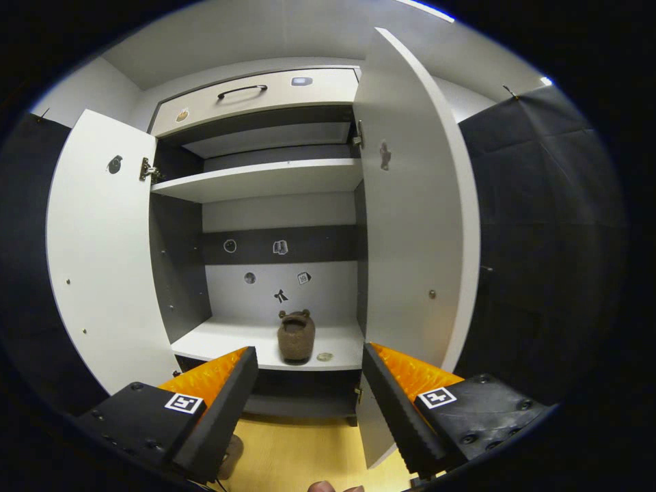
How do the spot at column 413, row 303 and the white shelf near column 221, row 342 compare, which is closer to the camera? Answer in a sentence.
In the depth comparison of the spot at column 413, row 303 and the white shelf near column 221, row 342, the closer one is the spot at column 413, row 303.
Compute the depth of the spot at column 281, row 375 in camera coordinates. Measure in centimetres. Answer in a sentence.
The spot at column 281, row 375 sits 57.7 centimetres from the camera.
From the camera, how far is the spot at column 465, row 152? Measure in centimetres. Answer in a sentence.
The estimated depth of the spot at column 465, row 152 from the camera is 11.9 centimetres.
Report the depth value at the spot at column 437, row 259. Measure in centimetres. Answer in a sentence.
From the lens, the spot at column 437, row 259 is about 15.8 centimetres away.
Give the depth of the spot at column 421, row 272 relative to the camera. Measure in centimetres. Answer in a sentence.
The range from the camera to the spot at column 421, row 272 is 18.6 centimetres.
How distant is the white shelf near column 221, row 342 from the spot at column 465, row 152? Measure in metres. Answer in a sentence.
A straight line from the spot at column 465, row 152 to the white shelf near column 221, row 342 would be 0.631 metres long.
